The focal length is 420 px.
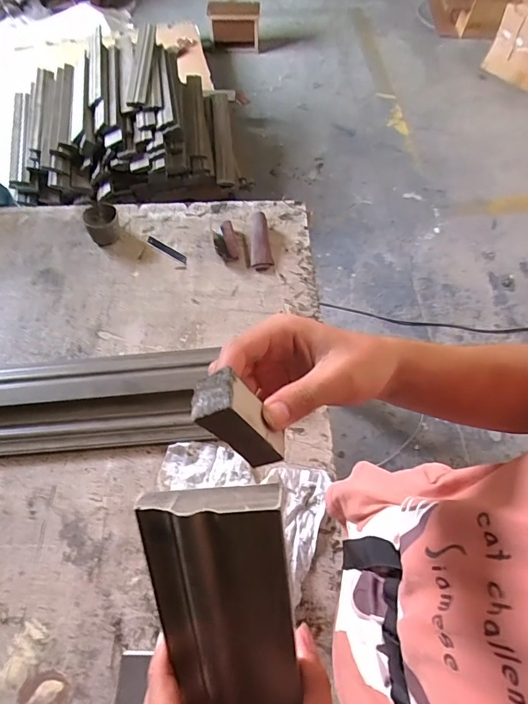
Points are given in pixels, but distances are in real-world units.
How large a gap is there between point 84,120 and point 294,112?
120.2 centimetres

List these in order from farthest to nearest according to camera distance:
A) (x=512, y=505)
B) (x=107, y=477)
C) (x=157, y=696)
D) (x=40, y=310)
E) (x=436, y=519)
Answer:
(x=40, y=310) → (x=107, y=477) → (x=436, y=519) → (x=512, y=505) → (x=157, y=696)

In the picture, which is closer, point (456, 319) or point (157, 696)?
point (157, 696)

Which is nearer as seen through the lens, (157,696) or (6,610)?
(157,696)

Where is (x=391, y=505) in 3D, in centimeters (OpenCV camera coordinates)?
(14.4, 17.3, 47.3)

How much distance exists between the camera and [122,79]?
1.91 meters

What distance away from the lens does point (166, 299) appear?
0.79m

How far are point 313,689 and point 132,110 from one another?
204.0 cm

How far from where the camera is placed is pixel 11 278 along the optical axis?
81.1 centimetres

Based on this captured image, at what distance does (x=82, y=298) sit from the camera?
0.79 meters

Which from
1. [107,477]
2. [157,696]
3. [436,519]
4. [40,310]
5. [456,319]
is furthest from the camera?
[456,319]

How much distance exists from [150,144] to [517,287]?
5.687ft

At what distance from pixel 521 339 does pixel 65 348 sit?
1741 mm

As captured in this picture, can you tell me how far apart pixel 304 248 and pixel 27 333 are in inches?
21.75

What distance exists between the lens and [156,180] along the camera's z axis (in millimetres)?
1782

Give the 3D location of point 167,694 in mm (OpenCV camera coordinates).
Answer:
(-53, 186, 227)

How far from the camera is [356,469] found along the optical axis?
59.4 cm

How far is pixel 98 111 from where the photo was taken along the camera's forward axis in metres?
1.78

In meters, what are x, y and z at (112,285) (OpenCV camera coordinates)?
(-0.293, -0.129, 0.801)

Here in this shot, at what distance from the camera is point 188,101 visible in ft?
6.86

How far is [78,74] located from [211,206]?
1714 mm

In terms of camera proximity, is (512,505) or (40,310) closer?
(512,505)

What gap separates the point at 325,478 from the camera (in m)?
0.64
